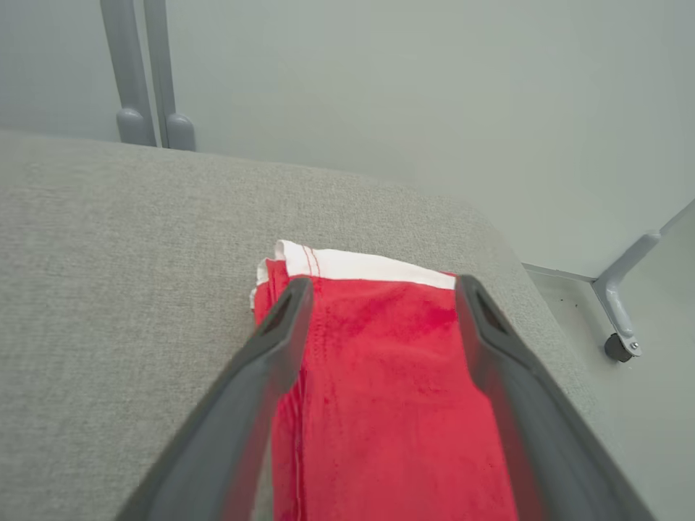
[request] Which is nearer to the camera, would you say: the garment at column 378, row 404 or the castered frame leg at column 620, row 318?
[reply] the garment
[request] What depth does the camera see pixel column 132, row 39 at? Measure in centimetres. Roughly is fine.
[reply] approx. 50 cm
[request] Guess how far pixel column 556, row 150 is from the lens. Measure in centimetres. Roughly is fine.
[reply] approx. 65 cm
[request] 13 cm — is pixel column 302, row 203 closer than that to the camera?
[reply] no
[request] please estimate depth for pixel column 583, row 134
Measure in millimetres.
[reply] approx. 626 mm
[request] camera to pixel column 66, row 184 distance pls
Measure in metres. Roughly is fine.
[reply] approx. 0.26 m
